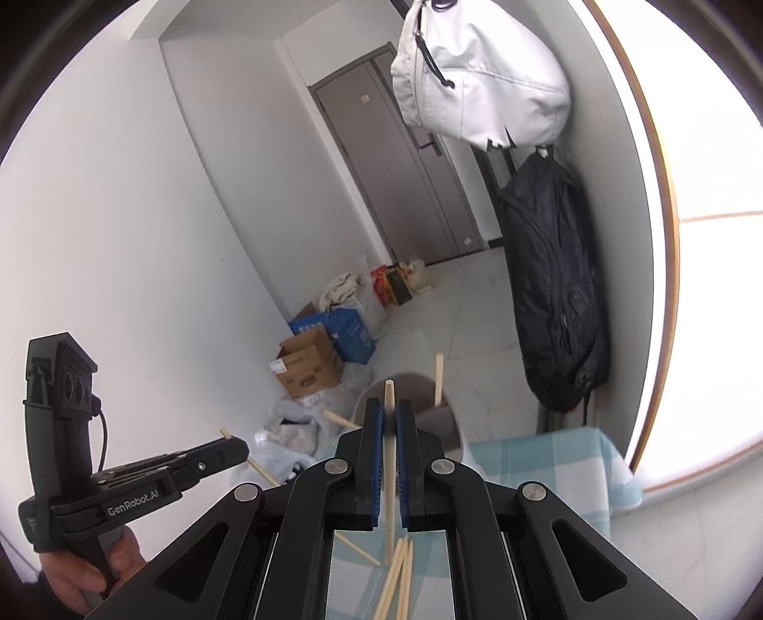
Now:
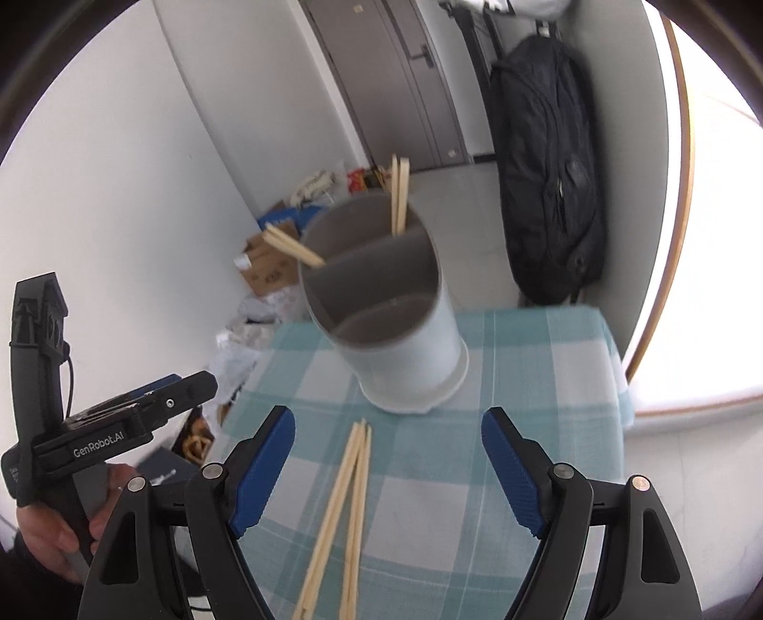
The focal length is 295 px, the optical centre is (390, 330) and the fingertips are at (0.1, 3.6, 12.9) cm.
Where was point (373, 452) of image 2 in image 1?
[414, 559]
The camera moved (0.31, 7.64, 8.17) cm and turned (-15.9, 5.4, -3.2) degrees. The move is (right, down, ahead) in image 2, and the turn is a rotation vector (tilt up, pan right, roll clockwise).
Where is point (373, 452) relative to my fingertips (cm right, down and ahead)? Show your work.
Match in image 1: (414, 559)
Lens distortion: too large to triangulate
Depth by eye ≈ 25.7 cm
Right of the camera ≈ -1.6 cm
Down from the camera ≈ 11.4 cm
From the fingertips = (right, down, depth) - fingertips = (-1.6, 11.4, 25.7) - (0.1, 3.6, 12.9) = (-1.7, 7.8, 12.8) cm
Between the fingers? no
